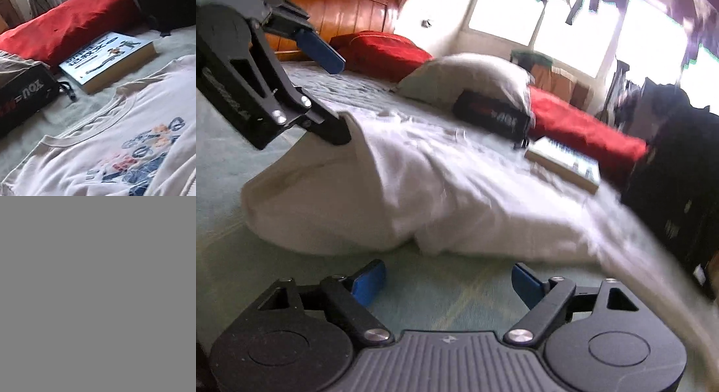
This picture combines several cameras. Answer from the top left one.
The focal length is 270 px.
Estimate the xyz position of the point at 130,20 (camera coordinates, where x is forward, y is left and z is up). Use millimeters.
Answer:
(855, -99, 254)

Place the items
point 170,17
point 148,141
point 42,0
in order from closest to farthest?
1. point 148,141
2. point 170,17
3. point 42,0

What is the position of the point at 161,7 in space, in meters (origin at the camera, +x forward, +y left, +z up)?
(0.715, -0.168, 0.257)

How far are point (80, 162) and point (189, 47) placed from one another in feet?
1.130

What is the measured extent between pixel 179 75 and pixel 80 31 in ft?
1.485

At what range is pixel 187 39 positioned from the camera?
0.605 metres

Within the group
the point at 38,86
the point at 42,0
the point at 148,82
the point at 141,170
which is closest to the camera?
the point at 141,170

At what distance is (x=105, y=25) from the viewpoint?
32.89 inches

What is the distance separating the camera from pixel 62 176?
346mm

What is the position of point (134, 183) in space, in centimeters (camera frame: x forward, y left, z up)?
(27.4, -3.8, -8.9)

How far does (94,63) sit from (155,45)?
0.151m

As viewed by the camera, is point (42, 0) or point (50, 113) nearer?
point (50, 113)

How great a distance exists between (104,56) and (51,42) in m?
0.253

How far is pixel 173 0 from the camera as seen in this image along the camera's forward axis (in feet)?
2.274

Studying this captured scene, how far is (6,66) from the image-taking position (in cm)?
67.2

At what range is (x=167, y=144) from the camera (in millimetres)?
310

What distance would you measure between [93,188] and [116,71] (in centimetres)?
33.6

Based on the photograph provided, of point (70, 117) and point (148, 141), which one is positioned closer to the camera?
point (148, 141)

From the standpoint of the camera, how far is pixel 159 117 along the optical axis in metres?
0.363

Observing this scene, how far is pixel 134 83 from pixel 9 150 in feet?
0.888

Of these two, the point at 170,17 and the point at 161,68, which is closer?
the point at 161,68

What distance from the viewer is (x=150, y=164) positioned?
0.293 meters

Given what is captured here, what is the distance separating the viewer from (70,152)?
38.7 cm
